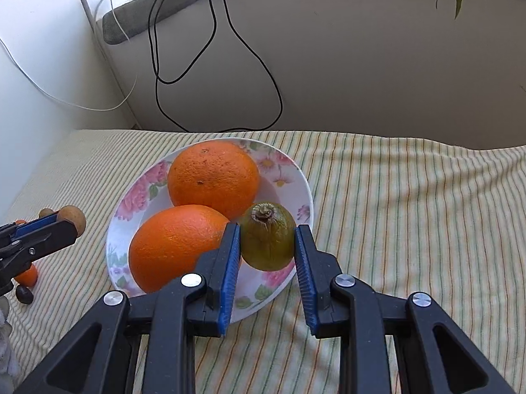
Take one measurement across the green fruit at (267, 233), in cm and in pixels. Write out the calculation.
Physical size ≈ 3.3 cm
Edges: (267, 202), (267, 271)
Size in the image = 271 - 202 = 69 px
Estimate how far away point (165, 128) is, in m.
0.629
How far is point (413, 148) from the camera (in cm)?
22.4
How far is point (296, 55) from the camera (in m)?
0.400
